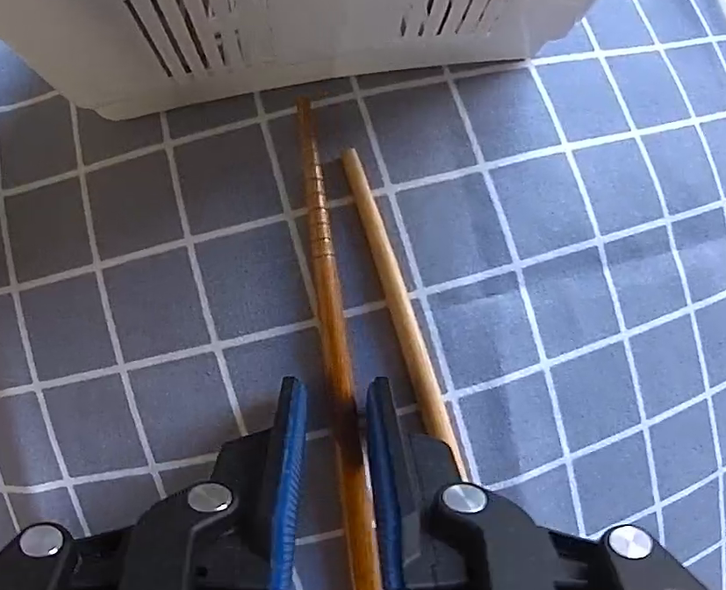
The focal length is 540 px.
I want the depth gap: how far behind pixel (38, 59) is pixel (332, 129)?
About 0.048 metres.
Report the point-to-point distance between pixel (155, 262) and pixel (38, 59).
About 0.059 metres.
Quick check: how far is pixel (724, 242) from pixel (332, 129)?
About 0.126 metres.
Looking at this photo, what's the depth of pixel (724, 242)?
About 0.143 metres.
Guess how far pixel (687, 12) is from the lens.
About 0.147 metres.
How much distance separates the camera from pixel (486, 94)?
About 0.139 metres.
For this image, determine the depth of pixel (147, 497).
About 0.126 metres.
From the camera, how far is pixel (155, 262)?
About 0.130 metres.
